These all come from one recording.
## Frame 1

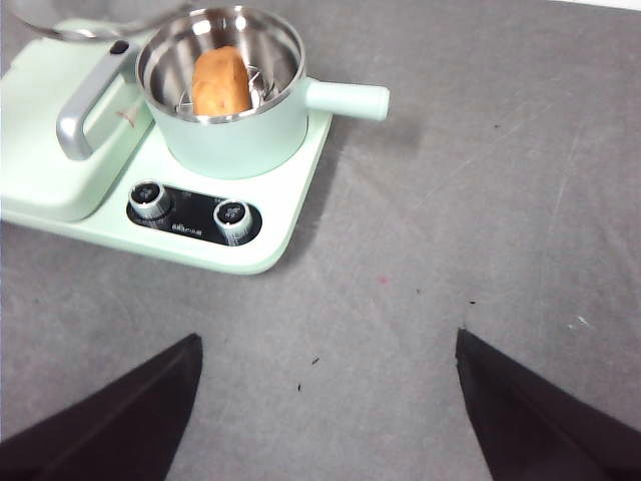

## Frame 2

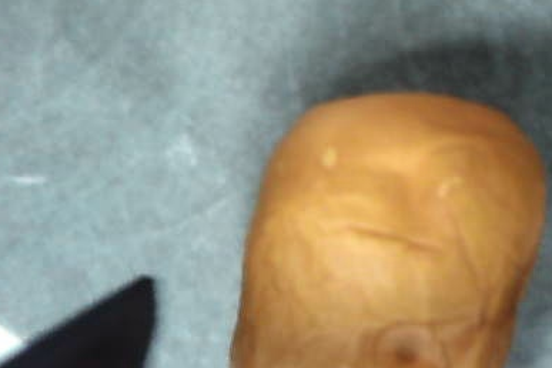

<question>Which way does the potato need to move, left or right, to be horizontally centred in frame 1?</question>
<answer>right</answer>
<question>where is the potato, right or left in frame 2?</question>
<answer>right</answer>
